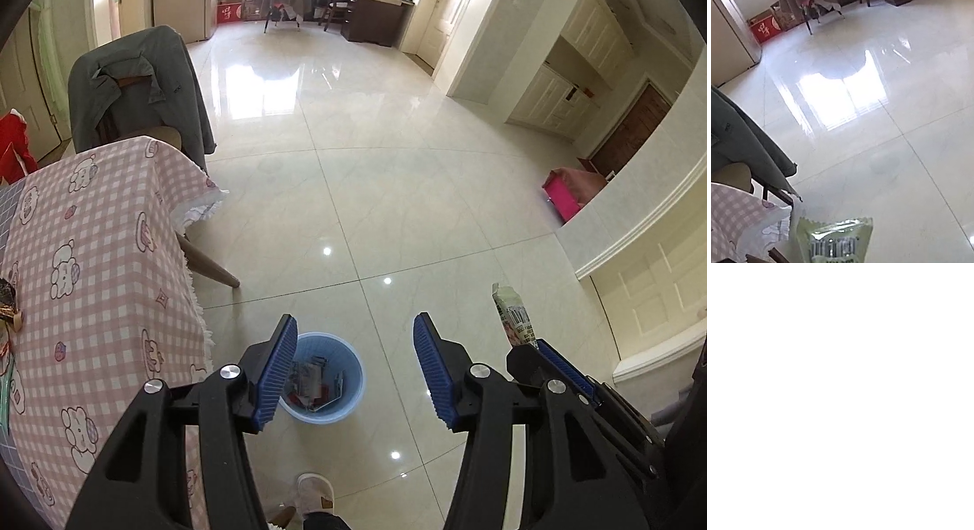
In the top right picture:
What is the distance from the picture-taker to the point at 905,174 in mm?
1323

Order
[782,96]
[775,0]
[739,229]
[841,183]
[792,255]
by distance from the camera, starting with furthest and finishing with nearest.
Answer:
[775,0]
[782,96]
[841,183]
[792,255]
[739,229]

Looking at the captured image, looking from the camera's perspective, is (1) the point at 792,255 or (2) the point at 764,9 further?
(2) the point at 764,9

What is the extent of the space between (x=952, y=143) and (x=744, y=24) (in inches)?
132.55

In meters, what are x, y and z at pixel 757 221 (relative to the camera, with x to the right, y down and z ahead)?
(-0.188, 0.194, 0.645)

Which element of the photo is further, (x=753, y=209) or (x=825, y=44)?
(x=825, y=44)

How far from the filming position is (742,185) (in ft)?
3.443

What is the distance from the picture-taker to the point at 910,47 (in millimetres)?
2330

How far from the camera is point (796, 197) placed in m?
1.460

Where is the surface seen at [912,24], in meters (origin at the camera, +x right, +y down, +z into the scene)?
(0.638, -1.029, 2.731)

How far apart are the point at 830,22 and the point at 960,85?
8.264 ft

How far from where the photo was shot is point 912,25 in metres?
2.705

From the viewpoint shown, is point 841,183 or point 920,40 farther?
point 920,40

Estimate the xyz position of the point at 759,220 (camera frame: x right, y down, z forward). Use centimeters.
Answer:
(-18.5, 19.4, 64.8)

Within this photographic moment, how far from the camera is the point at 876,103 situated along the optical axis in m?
1.870

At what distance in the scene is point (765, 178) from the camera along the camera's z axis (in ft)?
3.868

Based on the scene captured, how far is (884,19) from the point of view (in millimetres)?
3103

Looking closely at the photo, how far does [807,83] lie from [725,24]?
1594 mm

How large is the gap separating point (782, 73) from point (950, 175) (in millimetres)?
2188

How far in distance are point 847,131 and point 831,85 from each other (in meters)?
0.663

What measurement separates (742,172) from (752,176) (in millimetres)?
68

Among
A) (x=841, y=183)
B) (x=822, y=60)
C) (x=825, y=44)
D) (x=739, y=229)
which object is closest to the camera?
(x=739, y=229)

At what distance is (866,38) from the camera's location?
2.830 m
